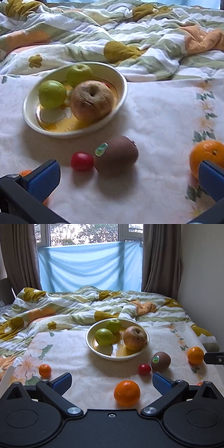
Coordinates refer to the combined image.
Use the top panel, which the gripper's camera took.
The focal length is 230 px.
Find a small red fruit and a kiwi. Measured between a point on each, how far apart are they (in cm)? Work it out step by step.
Small red fruit: at (82, 161), depth ~ 31.2 cm
Kiwi: at (116, 154), depth ~ 29.5 cm
Offset in the image plane ~ 5.1 cm
Depth offset = 31.2 - 29.5 = 1.7 cm
Total distance = sqrt(offset in the image plane**2 + depth offset**2) = sqrt(5.1**2 + 1.7**2) = 5.4 cm
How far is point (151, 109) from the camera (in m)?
0.398
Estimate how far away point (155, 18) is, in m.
1.073
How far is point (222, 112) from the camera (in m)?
0.374
